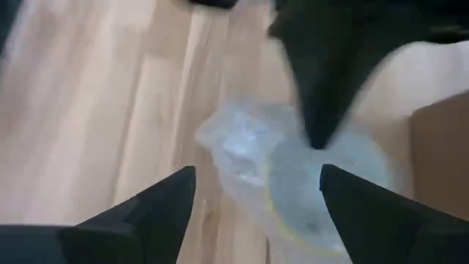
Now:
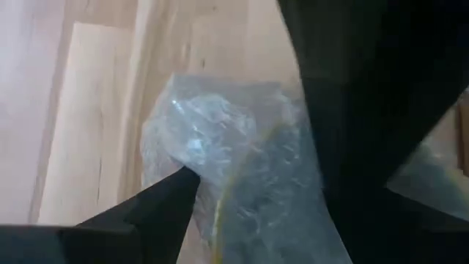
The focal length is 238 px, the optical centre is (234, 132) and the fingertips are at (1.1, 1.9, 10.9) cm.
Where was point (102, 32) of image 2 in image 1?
[162, 63]
